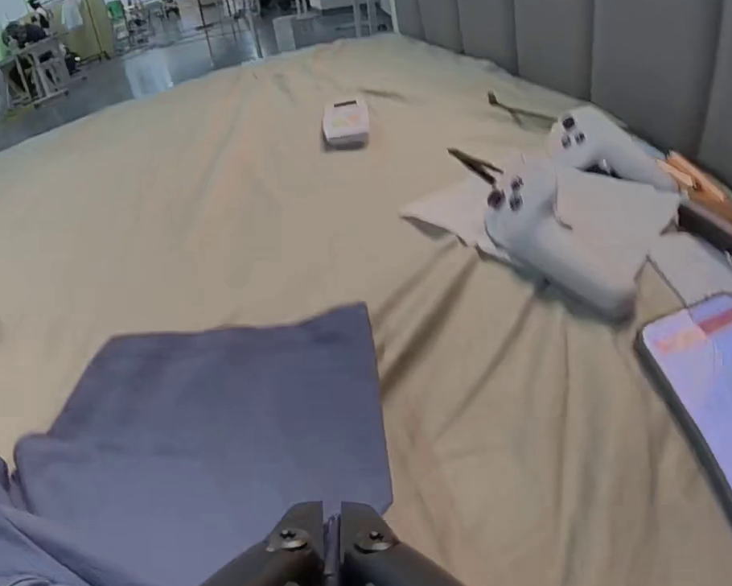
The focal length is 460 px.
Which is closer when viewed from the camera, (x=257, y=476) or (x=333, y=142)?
(x=257, y=476)

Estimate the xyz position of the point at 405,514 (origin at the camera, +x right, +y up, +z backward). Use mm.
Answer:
(17, -91, -173)

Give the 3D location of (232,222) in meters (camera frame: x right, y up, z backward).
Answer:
(-0.109, 0.059, -0.363)

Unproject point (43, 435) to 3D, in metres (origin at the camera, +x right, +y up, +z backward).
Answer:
(-0.184, -0.081, -0.210)

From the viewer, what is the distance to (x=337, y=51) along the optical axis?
85.2 centimetres

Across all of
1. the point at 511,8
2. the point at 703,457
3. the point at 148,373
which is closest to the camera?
the point at 703,457

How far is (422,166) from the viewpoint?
1.323ft

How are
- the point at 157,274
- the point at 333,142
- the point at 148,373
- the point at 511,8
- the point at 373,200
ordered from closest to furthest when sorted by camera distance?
1. the point at 148,373
2. the point at 157,274
3. the point at 373,200
4. the point at 333,142
5. the point at 511,8

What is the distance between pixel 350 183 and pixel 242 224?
10.1 cm

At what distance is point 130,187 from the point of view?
1.499 ft

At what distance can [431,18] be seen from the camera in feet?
2.503

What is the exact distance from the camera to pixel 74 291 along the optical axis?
0.316m

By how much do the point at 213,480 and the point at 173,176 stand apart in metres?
0.371

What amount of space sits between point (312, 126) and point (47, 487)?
453 mm

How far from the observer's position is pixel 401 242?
1.038ft

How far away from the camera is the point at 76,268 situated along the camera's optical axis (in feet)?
1.127

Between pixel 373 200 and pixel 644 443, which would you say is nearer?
pixel 644 443

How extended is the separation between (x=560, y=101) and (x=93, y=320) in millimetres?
548

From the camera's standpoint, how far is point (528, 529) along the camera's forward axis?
0.162 m

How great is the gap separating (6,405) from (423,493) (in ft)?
0.869

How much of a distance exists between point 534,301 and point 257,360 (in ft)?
0.536

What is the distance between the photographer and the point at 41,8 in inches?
186.58
